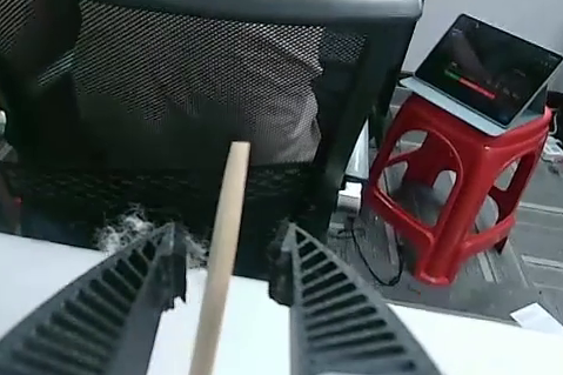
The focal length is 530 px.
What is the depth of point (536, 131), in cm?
118.6
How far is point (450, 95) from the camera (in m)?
1.211
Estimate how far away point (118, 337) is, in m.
0.093
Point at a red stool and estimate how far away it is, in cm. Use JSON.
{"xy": [454, 146], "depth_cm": 120.3}
